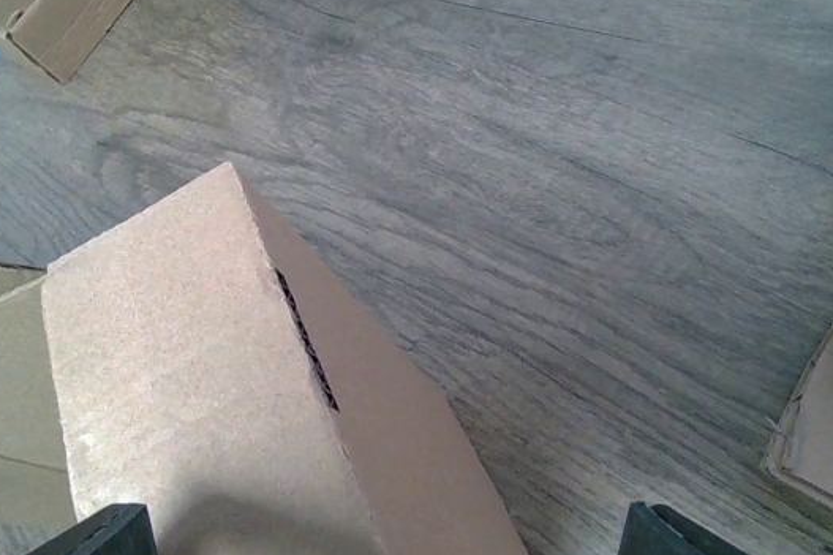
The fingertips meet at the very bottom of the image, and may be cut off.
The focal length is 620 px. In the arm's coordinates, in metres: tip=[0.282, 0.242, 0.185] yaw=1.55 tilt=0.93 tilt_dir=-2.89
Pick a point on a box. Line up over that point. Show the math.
Box: at (337, 538)
Going straight down, the gripper lands at: (388, 540)
Offset right in the image ~ -0.003 m
Offset up in the image ~ 0.000 m
Image right, in the arm's axes = (cos(yaw), sin(yaw)) = (cos(1.55), sin(1.55)) = (0.021, 1.000)
Image up, in the arm's axes = (-sin(yaw), cos(yaw)) = (-1.000, 0.021)
Move = offset right * image right + offset up * image up = -0.003 * (0.021, 1.000) + 0.000 * (-1.000, 0.021) = (0.000, -0.003) m
Target = tip + move = (0.282, 0.242) + (0.000, -0.003) = (0.282, 0.239) m
Distance to move = sqrt(0.000**2 + (-0.003)**2) = 0.003 m
Lined up before the move (within 0.02 m)? 0.003 < 0.02, so yes
